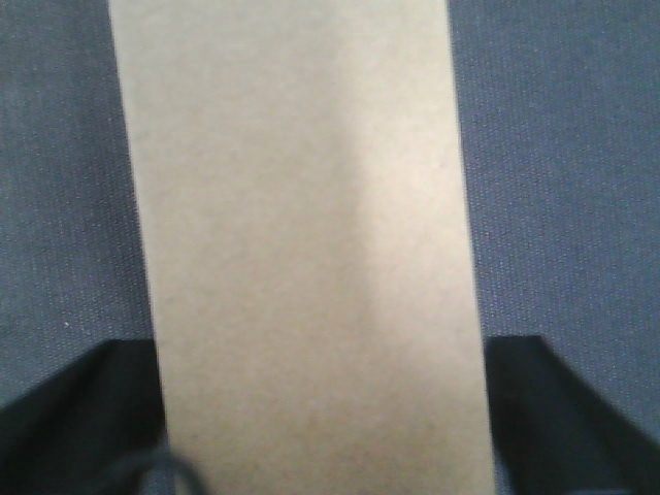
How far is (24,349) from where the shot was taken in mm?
239

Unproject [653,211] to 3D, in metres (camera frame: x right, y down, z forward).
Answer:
(0.153, -0.006, 0.233)

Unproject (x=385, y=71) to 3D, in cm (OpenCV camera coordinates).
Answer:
(1.1, -2.4, 8.1)

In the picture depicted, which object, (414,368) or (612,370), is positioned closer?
(414,368)

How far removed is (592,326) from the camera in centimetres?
23.6

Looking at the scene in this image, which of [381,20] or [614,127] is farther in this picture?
[614,127]

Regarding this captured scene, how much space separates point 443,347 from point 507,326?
6.71 inches

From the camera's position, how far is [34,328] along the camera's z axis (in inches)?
9.38

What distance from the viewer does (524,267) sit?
23.5cm

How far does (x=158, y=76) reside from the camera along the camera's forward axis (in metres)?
0.080

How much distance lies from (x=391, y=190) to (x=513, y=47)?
7.23 inches

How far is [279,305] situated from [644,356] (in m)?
0.226

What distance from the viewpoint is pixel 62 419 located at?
7.4 centimetres

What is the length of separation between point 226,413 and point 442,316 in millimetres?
38

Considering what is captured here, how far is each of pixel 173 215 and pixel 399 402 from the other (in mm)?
46

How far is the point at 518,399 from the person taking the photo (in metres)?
0.082

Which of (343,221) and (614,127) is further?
(614,127)

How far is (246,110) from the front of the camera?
0.262 ft

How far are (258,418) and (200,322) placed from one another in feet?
0.058

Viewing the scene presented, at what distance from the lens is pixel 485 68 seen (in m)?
0.231

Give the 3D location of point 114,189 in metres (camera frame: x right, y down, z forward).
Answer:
(-0.091, -0.016, 0.232)
